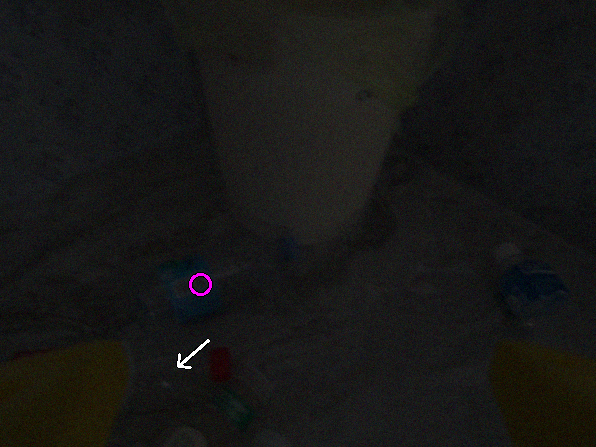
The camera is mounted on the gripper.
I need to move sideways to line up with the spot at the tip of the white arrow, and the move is 13.5 centimetres left.
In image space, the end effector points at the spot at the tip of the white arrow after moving down.
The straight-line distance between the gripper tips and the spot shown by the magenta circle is 31.0 centimetres.
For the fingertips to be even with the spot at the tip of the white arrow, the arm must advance 21.1 centimetres.
